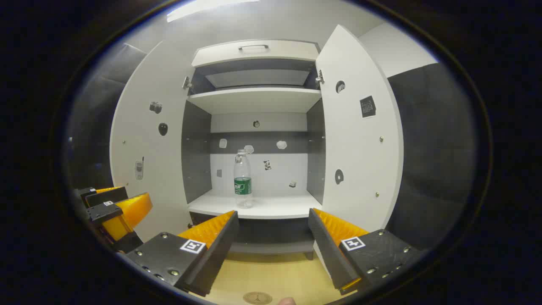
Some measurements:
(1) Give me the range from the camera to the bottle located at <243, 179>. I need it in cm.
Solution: Roughly 43.7 cm.
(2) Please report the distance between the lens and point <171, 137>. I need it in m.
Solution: Roughly 0.317 m.
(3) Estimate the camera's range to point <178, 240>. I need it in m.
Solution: Roughly 0.059 m.
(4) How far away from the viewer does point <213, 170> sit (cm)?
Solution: Roughly 63.0 cm.
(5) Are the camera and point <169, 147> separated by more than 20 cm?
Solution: Yes.
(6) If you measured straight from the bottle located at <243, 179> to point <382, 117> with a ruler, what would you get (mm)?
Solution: Roughly 422 mm.
